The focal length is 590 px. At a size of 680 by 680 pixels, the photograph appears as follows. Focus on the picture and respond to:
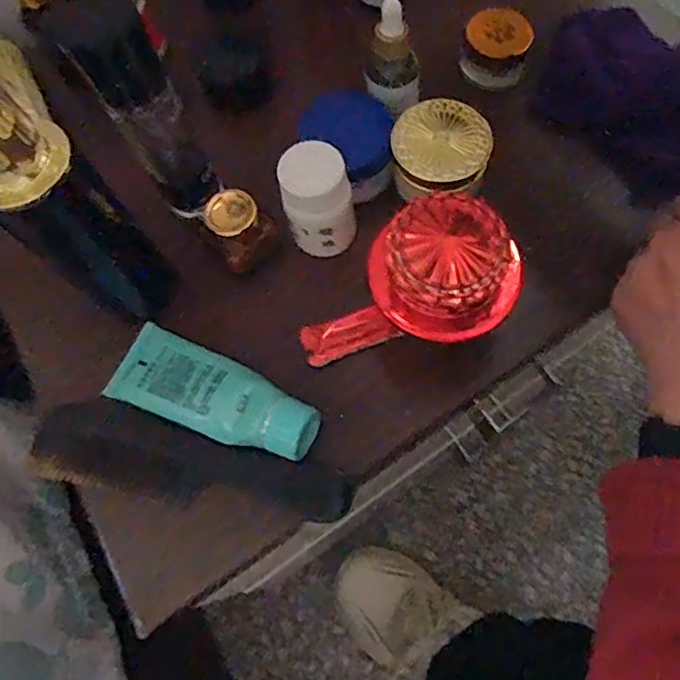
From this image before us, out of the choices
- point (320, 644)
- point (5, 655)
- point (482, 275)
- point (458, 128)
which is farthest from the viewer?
point (320, 644)

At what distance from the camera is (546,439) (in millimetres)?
761

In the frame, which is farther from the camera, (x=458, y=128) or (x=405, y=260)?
(x=458, y=128)

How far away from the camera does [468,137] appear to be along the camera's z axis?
32.1 centimetres

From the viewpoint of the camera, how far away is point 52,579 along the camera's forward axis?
0.418 metres

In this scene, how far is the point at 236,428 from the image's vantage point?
309 mm

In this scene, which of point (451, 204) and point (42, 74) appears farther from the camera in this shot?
point (42, 74)

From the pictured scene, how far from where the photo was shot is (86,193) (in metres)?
0.417

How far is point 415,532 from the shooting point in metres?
0.744

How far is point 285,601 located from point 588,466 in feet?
1.315

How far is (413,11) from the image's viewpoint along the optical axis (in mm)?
435

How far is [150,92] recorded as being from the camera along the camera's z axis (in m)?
0.402

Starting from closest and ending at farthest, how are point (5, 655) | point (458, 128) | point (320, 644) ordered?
point (458, 128)
point (5, 655)
point (320, 644)

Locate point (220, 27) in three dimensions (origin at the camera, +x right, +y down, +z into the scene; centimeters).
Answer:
(-8.5, -22.8, 41.2)

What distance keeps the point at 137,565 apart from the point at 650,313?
10.75 inches

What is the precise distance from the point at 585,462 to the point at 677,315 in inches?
21.08

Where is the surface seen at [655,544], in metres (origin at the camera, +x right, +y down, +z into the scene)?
(0.122, 0.077, 0.229)

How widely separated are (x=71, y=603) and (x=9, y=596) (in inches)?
1.69

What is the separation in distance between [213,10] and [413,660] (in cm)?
61.4

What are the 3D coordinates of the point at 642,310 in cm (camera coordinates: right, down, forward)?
(15.0, -1.5, 28.0)

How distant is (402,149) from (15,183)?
0.621 ft

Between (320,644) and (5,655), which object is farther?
(320,644)

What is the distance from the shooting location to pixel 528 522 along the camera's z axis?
0.742 m
